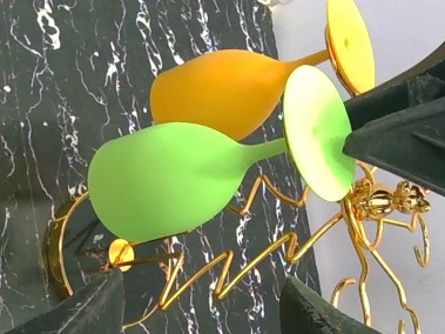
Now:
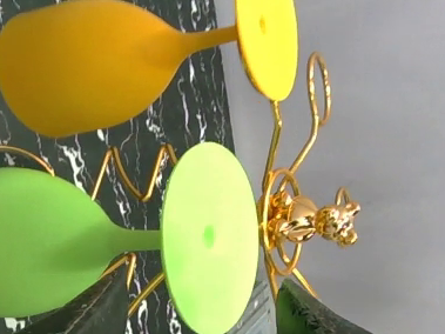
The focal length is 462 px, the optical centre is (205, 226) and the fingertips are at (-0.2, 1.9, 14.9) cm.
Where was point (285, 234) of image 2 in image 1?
[367, 209]
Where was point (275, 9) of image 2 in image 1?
[356, 38]
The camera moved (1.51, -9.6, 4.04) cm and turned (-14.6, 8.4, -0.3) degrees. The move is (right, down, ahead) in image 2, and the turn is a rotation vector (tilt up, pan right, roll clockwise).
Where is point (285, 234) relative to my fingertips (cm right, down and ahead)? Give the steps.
In image 1: (367, 209)
Lens distortion: small
Corrected for the turn = (367, 209) rotated by (14.6, -8.4, 0.3) degrees = (299, 91)
Parallax in y = 91 - 234 = -143 px
Pixels from centre = 91 - 226 = -135 px
Depth = (focal length × move down - pixels from centre × move ahead) / parallax = (462 × (-9.6) - (-135) × 4.04) / (-143) = (-4435.2 - (-545.4)) / (-143) = -3889.8 / (-143) = 27.2 cm
Right of the camera = (x - centre x) × depth / focal length = (285 - 205) × 27.2 / 462 = 4.7 cm
Down from the camera = (y - centre y) × depth / focal length = (234 - 226) × 27.2 / 462 = 0.5 cm
From the fingertips = (right, down, depth) - fingertips = (4.7, 0.5, 27.2) - (-0.2, 1.9, 14.9) = (4.9, -1.4, 12.3) cm
Between the fingers? no
